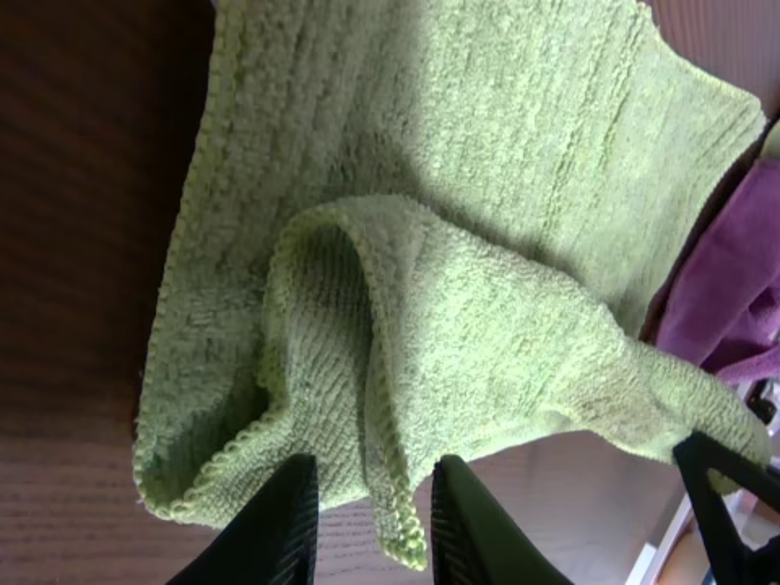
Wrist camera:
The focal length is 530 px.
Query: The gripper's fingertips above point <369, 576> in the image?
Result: Yes.
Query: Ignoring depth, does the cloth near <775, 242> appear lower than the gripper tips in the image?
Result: No.
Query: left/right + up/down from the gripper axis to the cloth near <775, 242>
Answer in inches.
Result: 10.3 in right, 1.8 in down.
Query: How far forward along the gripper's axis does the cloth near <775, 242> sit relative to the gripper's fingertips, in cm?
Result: About 24.7 cm.
